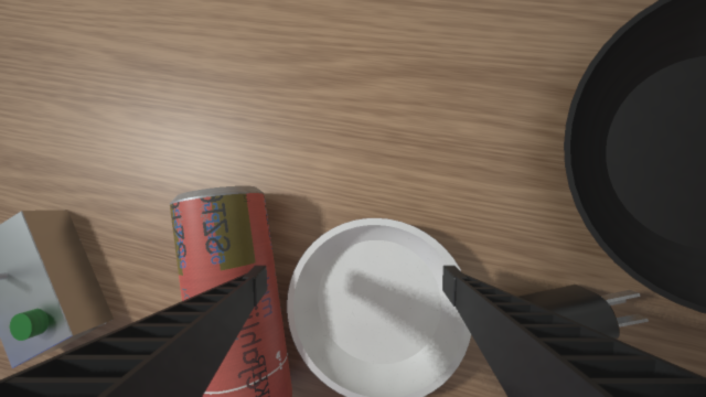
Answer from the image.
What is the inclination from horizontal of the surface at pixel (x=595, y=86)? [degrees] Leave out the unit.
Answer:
37
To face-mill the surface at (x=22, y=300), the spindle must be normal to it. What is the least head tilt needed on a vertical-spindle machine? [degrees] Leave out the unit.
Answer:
0
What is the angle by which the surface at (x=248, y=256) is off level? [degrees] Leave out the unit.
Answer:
56
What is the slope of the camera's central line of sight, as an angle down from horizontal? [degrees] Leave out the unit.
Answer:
81
